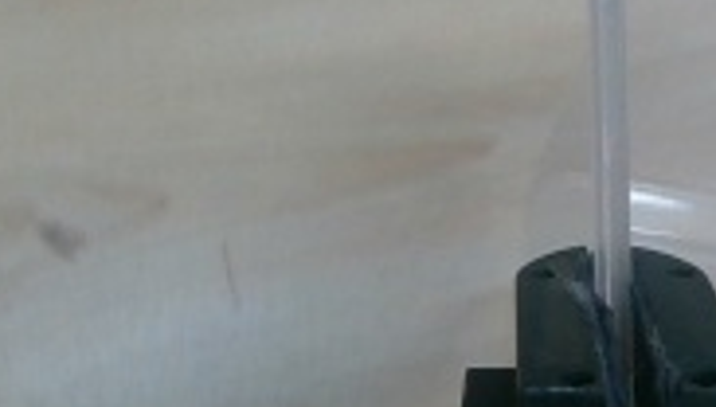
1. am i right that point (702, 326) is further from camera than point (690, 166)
no
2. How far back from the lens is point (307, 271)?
about 18.8 cm
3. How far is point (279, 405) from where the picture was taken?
about 17.4 cm
